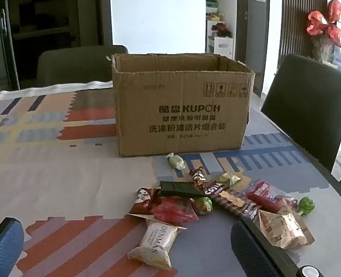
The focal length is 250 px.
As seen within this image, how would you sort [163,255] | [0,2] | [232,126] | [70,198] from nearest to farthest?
[163,255] < [70,198] < [232,126] < [0,2]

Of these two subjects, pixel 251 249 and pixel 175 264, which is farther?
pixel 175 264

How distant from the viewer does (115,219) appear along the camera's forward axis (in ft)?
1.004

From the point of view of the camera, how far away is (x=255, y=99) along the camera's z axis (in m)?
2.985

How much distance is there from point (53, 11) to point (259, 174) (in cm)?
221.0

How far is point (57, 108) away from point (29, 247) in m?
0.459

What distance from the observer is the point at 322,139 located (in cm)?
75.8

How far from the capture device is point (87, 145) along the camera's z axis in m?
0.460

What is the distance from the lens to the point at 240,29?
3449 mm

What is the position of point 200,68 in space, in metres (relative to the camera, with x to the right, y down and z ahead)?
(0.068, -0.149, 0.522)

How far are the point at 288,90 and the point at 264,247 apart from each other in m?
0.956

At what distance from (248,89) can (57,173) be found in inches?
13.71

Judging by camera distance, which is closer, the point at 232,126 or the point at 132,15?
the point at 232,126

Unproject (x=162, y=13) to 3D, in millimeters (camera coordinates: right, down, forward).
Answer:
(-27, -782, 1444)

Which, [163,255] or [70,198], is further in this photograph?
[70,198]

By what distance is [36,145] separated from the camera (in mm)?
451

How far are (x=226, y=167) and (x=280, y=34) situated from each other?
2.536 m

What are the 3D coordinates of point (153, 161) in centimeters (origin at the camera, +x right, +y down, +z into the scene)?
(-2.8, 4.0, 42.6)

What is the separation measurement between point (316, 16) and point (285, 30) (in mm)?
410

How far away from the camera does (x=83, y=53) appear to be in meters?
0.904

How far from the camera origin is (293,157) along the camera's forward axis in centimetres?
45.7

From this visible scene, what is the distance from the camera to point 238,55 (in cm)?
364.2

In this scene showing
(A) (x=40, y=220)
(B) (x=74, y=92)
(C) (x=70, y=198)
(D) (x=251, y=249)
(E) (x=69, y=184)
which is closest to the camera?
(D) (x=251, y=249)
